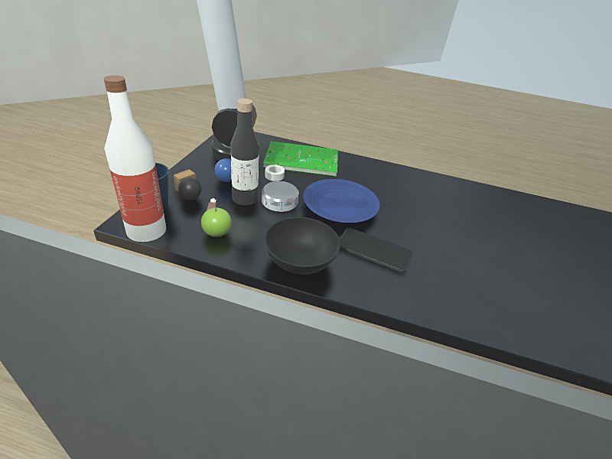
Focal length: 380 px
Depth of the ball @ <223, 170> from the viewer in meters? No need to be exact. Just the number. 0.90
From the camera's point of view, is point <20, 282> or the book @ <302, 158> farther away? book @ <302, 158>
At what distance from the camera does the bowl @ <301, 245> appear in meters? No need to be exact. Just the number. 0.77
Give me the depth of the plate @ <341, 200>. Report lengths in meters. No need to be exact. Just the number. 0.92
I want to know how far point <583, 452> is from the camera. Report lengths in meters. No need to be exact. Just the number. 0.33
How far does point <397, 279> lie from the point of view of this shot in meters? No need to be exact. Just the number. 0.73
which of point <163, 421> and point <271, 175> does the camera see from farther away point <271, 175>
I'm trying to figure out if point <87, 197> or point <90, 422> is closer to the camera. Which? point <90, 422>
